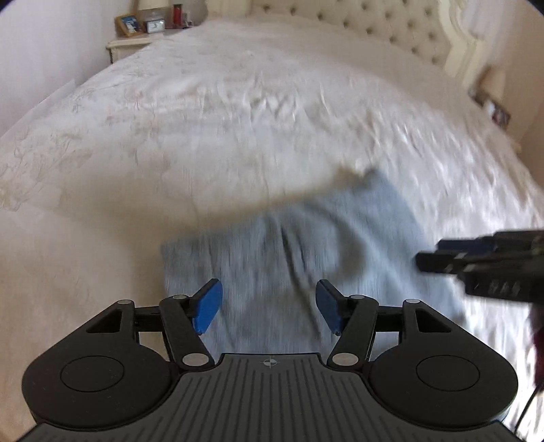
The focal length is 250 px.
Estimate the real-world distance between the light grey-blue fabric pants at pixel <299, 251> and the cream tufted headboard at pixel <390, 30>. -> 1.51 m.
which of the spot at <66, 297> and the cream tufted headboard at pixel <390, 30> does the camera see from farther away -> The cream tufted headboard at pixel <390, 30>.
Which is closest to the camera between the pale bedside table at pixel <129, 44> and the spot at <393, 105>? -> The spot at <393, 105>.
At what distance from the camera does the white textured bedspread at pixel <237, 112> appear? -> 0.39 m.
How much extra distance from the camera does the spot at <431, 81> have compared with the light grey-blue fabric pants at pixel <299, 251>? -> 0.62 m.
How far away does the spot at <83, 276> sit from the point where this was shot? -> 0.19 m.
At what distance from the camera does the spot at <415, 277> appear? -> 0.25 m.
